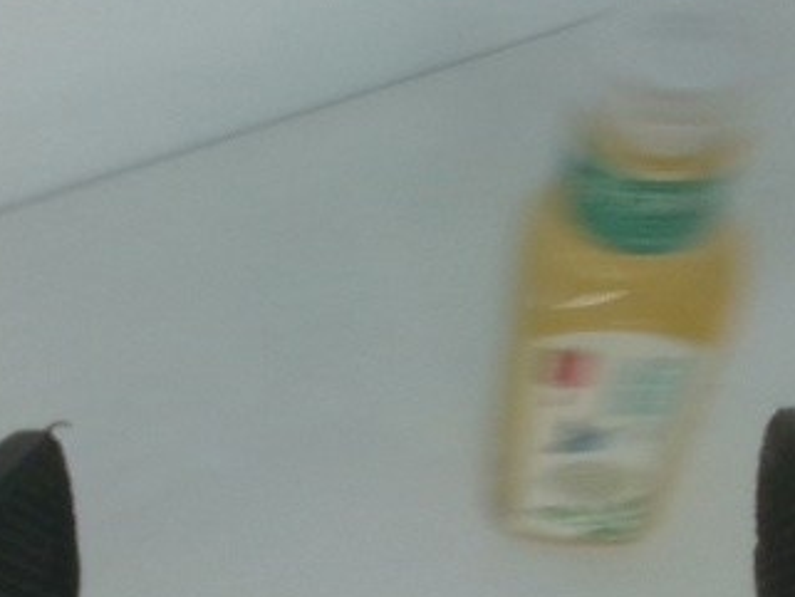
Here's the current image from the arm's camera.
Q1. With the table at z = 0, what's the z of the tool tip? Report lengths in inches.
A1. 10.3

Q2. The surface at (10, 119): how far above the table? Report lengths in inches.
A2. 1.7

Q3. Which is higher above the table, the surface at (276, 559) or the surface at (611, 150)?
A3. surface at (611, 150)

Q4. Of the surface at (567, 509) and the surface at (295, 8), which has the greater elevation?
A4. surface at (295, 8)

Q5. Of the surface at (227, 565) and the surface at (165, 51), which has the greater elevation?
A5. surface at (165, 51)

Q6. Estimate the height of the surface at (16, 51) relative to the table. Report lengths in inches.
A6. 3.1

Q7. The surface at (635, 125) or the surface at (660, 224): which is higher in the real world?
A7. surface at (635, 125)

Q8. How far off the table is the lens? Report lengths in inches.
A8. 14.6

